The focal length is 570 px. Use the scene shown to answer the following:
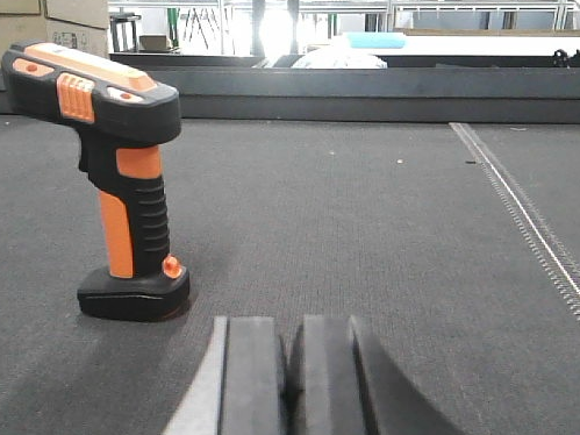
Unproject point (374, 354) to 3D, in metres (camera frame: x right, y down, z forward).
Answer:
(0.014, 0.024, 0.100)

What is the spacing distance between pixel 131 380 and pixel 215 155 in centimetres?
46.2

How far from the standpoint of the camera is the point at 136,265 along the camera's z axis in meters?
0.399

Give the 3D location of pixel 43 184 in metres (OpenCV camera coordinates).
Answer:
(-0.289, -0.039, 0.676)

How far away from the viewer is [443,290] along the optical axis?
1.467 feet

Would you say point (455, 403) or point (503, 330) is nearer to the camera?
point (455, 403)

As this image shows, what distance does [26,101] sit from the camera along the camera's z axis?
340 millimetres

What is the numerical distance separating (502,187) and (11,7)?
0.825 meters

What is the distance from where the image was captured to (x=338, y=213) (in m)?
0.589

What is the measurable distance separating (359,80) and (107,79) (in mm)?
619

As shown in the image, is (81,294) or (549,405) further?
(81,294)

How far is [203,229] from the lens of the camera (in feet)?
1.825

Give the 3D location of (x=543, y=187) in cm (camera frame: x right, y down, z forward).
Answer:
(28.3, -3.3, 65.0)

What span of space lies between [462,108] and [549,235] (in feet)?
1.380

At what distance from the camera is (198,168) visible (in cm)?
72.5

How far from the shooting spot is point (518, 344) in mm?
382

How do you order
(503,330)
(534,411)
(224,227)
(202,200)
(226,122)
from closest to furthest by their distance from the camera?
(534,411)
(503,330)
(224,227)
(202,200)
(226,122)

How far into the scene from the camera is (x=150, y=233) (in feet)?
1.287

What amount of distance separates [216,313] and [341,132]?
519 mm

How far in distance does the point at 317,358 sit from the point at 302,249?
41.6cm

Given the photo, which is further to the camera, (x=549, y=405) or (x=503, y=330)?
(x=503, y=330)

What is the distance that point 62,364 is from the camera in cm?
36.5

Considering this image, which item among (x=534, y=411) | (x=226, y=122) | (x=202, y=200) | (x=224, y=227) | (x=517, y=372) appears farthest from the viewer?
(x=226, y=122)
